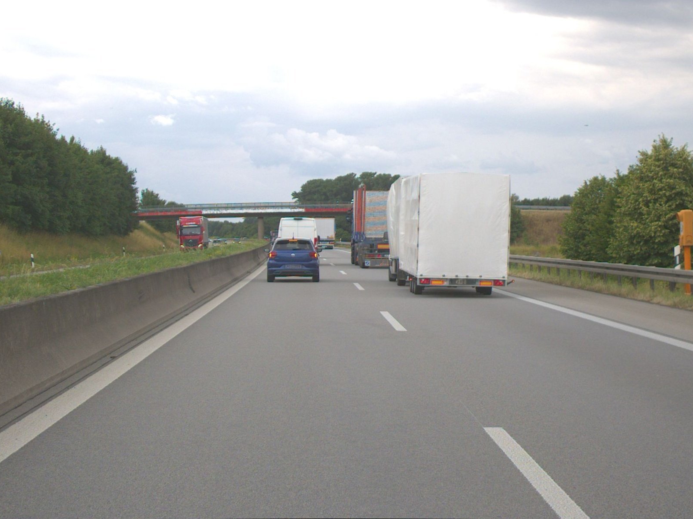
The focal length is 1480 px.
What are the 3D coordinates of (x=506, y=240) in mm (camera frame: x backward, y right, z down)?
(-34802, 3754, -438)

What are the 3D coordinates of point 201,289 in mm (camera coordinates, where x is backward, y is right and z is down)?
(-32222, -3152, 637)

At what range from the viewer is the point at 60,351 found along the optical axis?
1532cm

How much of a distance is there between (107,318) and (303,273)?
91.3ft

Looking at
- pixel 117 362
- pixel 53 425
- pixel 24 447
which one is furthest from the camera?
pixel 117 362

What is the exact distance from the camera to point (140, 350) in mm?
19148

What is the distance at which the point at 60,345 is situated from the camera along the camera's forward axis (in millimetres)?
15437

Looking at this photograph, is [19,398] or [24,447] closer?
[24,447]

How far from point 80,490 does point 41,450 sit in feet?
5.53

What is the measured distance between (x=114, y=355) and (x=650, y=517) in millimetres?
10980

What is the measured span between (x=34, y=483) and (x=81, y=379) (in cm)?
634

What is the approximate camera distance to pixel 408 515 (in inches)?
320

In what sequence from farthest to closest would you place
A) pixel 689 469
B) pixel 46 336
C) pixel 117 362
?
pixel 117 362 → pixel 46 336 → pixel 689 469

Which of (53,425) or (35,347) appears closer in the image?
(53,425)

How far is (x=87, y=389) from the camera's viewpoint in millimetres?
14429

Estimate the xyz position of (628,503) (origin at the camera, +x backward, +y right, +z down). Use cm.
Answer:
(-864, 164, 141)

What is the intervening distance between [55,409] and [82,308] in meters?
4.35

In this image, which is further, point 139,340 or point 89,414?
point 139,340

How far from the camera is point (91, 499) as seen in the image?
854cm

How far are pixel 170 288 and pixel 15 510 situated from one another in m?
18.2

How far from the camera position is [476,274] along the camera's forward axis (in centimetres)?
3488

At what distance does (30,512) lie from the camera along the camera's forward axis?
811 cm

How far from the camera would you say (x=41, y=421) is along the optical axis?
11.9m
